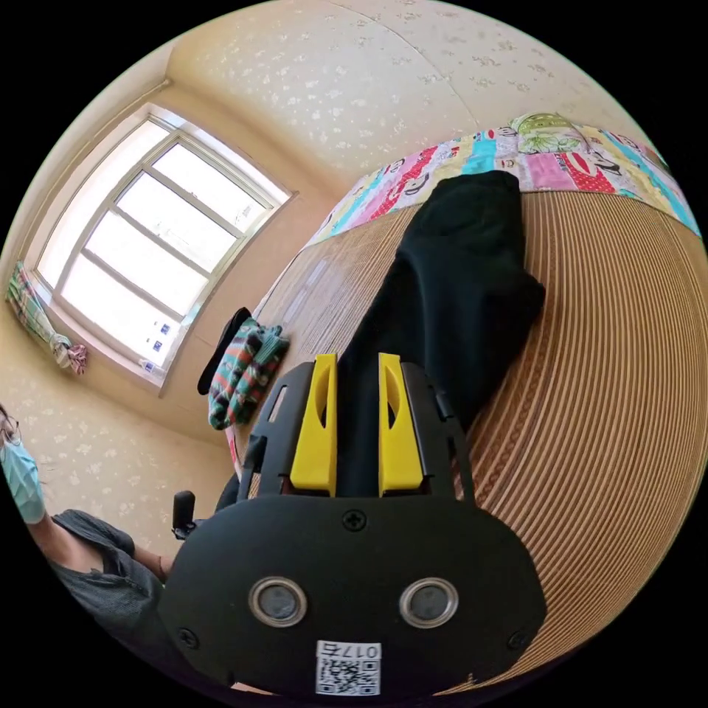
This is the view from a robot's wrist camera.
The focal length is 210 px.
How much further from the lens than the spot at <308, 334> is the spot at <279, 193> in feet? Reply in plain English.
About 2.7 feet.

Which is farther away in this picture, the spot at <257, 386> or the spot at <239, 303>? Reply in plain English.
I think the spot at <239, 303>.

How far off is the spot at <243, 295> from whoever took this picture in feet? Reply in plain English.
Its depth is about 4.6 feet.

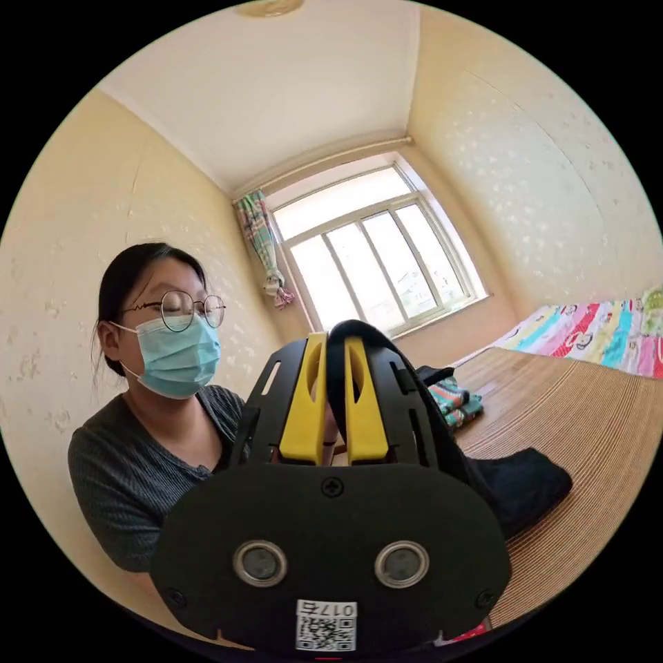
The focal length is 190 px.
How much further from the lens than the spot at <477, 195> is the spot at <460, 204> in feet? Reply in plain English.
About 0.9 feet.

How far off is the spot at <452, 229> from whoever took this picture in feet? Reply in plain English.
Its depth is about 5.5 feet.

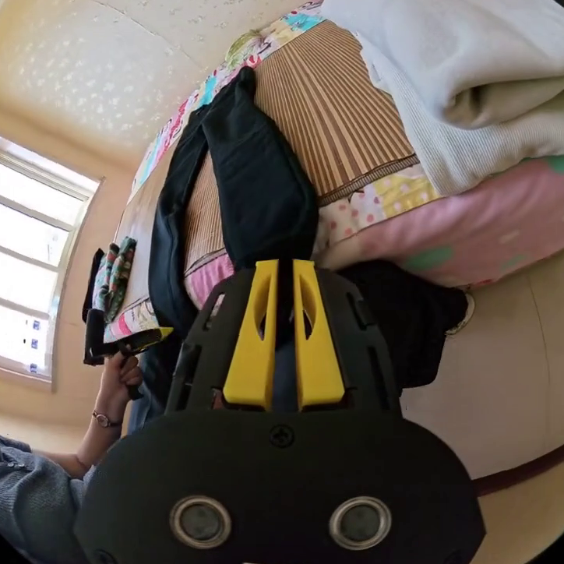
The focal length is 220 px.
How much further from the lens than the spot at <134, 324> is the spot at <126, 115> in feet? Reply in plain English.
About 2.2 feet.

How far off is the spot at <90, 251> from whoever took this picture in feet? Reply in plain English.
Its depth is about 4.8 feet.

